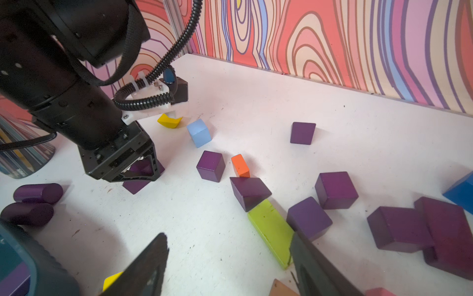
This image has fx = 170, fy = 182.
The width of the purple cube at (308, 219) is 0.035 metres.
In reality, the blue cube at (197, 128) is 0.031 metres wide.
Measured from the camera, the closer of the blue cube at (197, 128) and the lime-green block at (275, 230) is the lime-green block.
